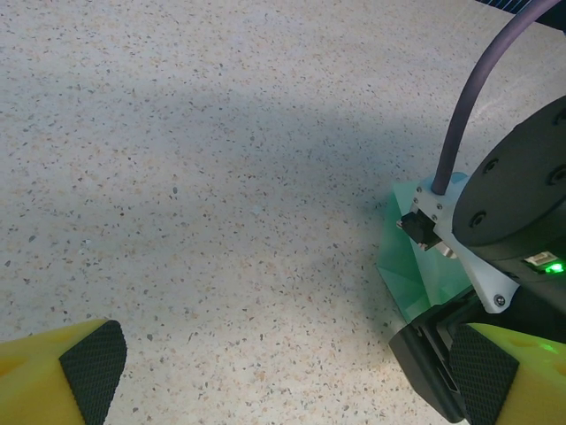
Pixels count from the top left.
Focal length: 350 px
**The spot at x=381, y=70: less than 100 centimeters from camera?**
Yes

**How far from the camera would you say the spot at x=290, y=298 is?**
25.8 centimeters

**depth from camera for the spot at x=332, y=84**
37.1 centimeters

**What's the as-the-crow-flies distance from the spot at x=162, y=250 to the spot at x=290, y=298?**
9.9 centimeters

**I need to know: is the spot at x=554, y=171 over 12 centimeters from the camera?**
No

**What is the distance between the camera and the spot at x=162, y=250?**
24.0 centimeters

